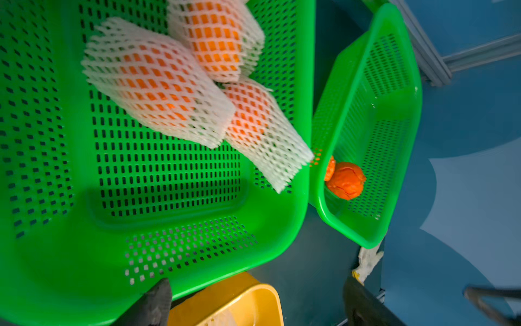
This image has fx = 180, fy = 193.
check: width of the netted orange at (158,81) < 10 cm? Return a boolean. True
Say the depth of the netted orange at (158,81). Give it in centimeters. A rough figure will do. 15
